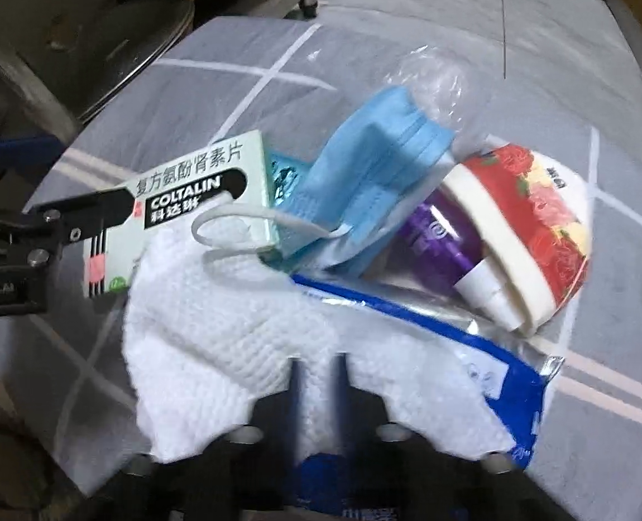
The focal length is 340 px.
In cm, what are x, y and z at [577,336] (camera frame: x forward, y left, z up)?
(15.1, -14.6, -4.0)

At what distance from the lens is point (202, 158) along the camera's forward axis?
17.9 cm

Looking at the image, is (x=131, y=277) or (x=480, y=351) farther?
(x=131, y=277)

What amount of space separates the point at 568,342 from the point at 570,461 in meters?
0.069

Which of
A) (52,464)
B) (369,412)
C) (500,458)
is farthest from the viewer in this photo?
(52,464)

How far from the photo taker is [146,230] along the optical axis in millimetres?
174

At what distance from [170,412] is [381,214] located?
114 mm

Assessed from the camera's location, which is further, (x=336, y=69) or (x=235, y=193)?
(x=336, y=69)

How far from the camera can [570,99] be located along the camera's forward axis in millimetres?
485

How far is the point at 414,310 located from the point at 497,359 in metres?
0.045

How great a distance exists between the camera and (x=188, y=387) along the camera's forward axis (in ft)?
0.375

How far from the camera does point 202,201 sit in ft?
0.559

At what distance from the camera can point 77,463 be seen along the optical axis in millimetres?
151

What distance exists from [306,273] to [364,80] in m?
0.159

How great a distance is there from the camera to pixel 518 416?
12.5 centimetres

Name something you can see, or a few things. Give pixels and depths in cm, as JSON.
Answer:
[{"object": "red-and-white paper cup", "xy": [526, 228], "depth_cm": 14.5}, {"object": "blue wrapper", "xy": [510, 380], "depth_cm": 12.9}, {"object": "white paper towel", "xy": [225, 328], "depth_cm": 12.2}, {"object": "purple bottle", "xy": [437, 245], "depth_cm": 15.3}, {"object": "blue face mask", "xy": [370, 161], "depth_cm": 12.8}]

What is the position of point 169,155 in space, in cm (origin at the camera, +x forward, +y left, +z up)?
(22.0, 10.7, 7.6)

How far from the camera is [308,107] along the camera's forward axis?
21.9cm
